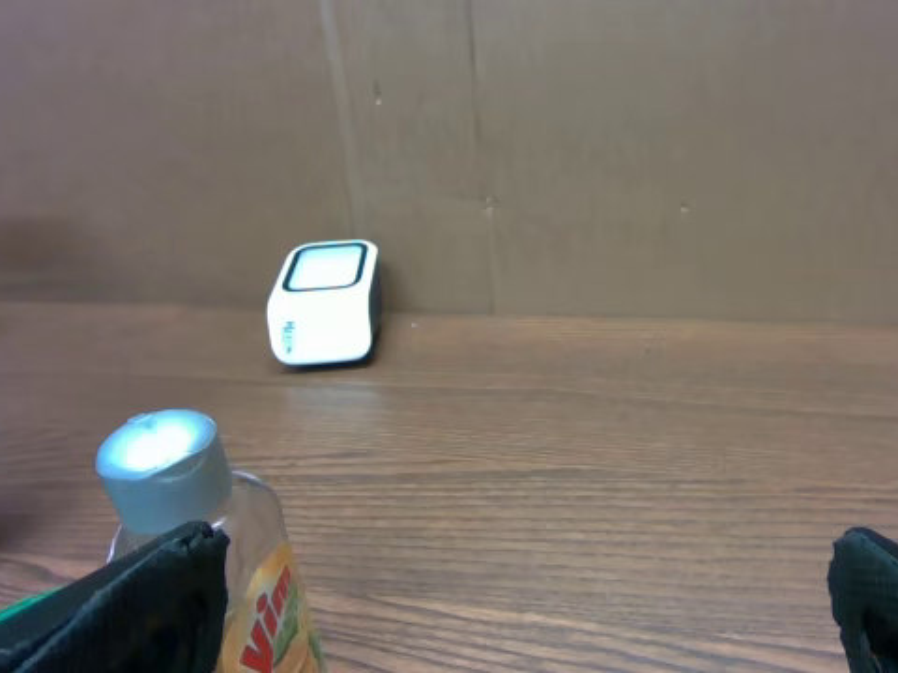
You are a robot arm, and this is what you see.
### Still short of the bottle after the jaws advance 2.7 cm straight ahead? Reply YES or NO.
YES

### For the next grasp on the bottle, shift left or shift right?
left

